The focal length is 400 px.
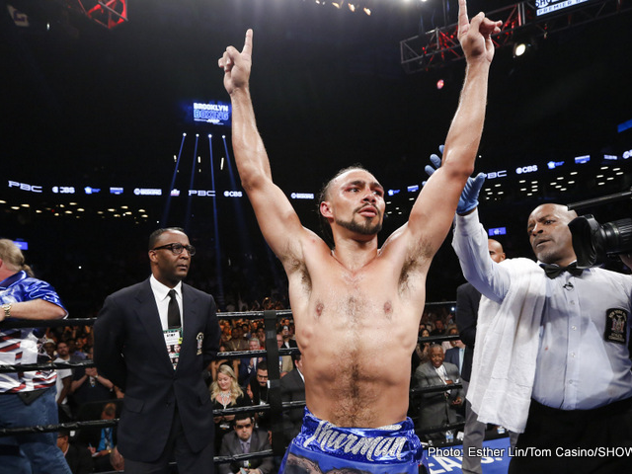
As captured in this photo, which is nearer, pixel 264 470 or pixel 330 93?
pixel 264 470

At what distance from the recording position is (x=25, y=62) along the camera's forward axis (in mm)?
13537

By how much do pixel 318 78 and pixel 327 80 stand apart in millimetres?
447

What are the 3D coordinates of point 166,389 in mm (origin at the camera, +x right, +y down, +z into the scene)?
(-795, 813, 2176)

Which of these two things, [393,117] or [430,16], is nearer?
[430,16]

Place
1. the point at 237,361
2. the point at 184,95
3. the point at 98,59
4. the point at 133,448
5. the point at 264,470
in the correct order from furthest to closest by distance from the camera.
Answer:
1. the point at 184,95
2. the point at 98,59
3. the point at 237,361
4. the point at 264,470
5. the point at 133,448

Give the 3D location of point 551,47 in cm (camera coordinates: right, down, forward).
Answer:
(792, -635, 1325)

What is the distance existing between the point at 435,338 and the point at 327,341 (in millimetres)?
1939

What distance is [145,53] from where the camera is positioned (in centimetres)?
1616

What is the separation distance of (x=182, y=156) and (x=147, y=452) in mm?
19429

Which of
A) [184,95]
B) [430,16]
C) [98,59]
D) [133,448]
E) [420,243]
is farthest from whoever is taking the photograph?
[184,95]

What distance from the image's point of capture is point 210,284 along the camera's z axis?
50.7 ft

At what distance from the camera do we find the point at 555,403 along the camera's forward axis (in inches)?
68.8

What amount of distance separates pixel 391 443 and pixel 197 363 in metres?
1.40

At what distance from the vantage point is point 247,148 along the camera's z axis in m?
1.60

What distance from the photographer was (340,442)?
4.15 feet

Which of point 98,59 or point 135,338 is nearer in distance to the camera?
point 135,338

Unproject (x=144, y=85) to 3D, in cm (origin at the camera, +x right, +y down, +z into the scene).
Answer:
(-720, -638, 1722)

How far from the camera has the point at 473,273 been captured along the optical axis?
1.82m

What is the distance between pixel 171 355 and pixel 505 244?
1910 centimetres

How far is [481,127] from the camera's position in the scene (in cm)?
149

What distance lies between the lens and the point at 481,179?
1628mm

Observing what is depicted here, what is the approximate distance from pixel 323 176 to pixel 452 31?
12.6 m
